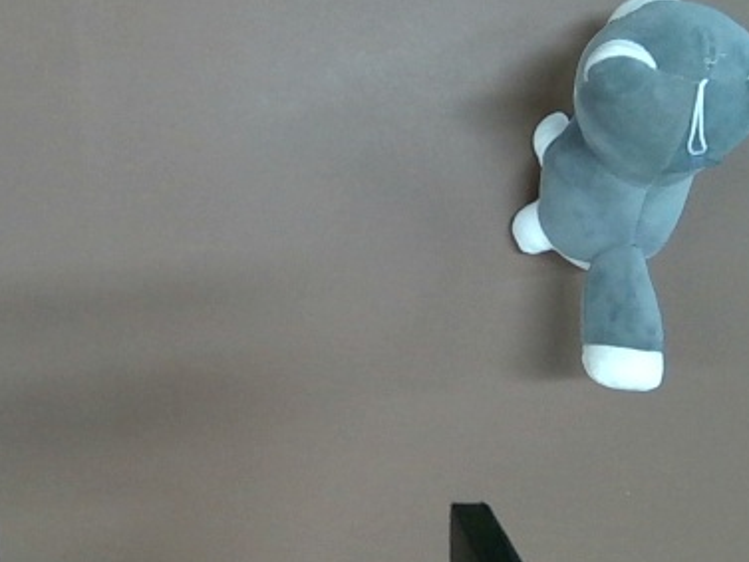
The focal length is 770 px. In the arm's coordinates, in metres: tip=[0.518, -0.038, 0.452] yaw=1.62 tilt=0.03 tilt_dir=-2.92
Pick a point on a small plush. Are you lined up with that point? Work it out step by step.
Small plush: pixel (674, 84)
Going straight down, the gripper lands at: (259, 260)
Gap right in the picture: about 0.256 m
Gap up in the picture: about 0.123 m
Picture right, in the arm's axes = (cos(yaw), sin(yaw)) = (cos(1.62), sin(1.62)) = (-0.049, 0.999)
Picture up, in the arm's axes = (-sin(yaw), cos(yaw)) = (-0.999, -0.049)
Move = gap right * picture right + gap up * picture up = 0.256 * (-0.049, 0.999) + 0.123 * (-0.999, -0.049) = (-0.135, 0.250) m
Goal = tip + move = (0.518, -0.038) + (-0.135, 0.250) = (0.383, 0.212) m
Distance to move = sqrt((-0.135)^2 + 0.250^2) = 0.284 m
Lined up (within 0.02 m)? 0.284 >= 0.02, so no
